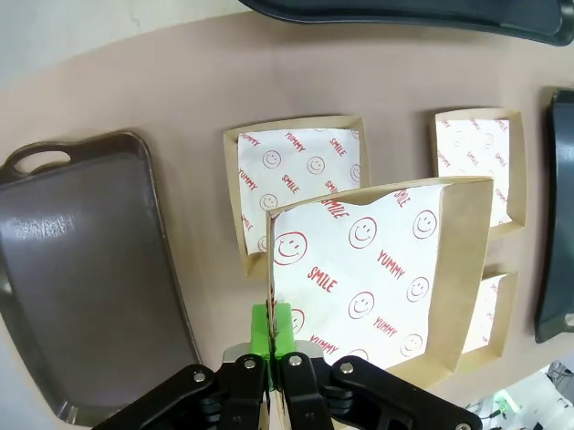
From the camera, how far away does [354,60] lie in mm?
316

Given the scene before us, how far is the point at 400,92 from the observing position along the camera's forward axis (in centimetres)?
32.6

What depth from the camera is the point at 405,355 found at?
0.195 m

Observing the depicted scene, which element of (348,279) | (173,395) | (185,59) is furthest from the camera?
(185,59)

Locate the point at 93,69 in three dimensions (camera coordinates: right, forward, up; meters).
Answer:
(-0.208, 0.292, 0.159)

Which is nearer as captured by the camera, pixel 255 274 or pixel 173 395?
pixel 173 395

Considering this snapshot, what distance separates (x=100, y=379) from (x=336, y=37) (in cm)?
51.3

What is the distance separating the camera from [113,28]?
28.5 cm

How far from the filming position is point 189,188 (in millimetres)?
328

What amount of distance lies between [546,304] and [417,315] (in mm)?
386

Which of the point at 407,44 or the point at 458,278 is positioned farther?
the point at 407,44

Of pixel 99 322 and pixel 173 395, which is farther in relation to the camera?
pixel 99 322

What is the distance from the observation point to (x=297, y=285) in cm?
15.1

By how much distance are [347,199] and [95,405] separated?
480 mm

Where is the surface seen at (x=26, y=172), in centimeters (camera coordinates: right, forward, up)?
(-30.5, 30.2, 5.2)

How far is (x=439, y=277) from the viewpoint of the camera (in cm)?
18.4

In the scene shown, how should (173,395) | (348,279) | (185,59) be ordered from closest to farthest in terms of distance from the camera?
(173,395) < (348,279) < (185,59)

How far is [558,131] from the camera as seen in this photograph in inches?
12.76

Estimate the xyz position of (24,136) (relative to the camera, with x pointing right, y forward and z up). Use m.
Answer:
(-0.307, 0.293, 0.095)

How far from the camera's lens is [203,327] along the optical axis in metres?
0.361

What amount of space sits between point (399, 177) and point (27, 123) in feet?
1.417

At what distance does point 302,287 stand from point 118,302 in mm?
285

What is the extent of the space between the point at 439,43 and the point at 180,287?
1.328 feet
